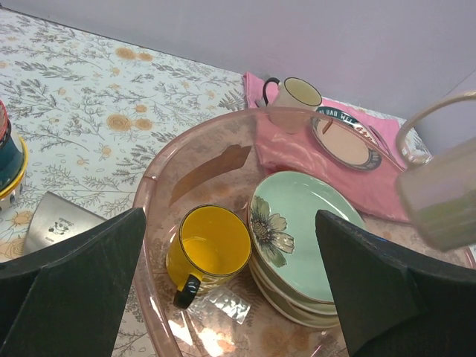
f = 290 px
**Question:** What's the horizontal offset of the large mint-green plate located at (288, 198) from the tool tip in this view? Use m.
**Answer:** 0.083 m to the right.

